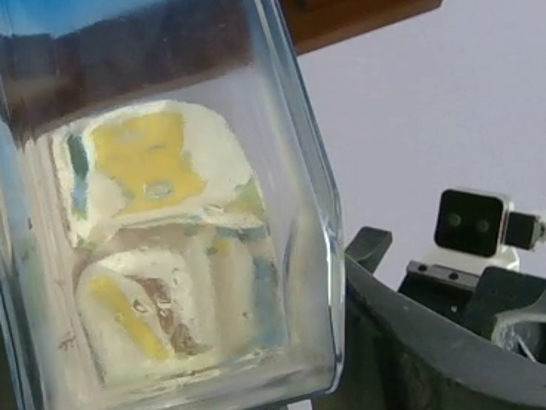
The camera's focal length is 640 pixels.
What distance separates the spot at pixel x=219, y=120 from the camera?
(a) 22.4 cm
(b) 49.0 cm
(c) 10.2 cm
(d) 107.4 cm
c
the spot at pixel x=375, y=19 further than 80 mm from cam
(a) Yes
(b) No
a
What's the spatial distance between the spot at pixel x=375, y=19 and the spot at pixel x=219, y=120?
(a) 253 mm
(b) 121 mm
b
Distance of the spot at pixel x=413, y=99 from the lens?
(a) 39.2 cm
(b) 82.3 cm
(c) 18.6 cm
b
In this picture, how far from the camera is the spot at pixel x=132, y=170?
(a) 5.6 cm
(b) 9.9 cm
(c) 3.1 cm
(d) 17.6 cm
b
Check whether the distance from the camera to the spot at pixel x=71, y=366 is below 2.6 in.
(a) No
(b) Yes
a
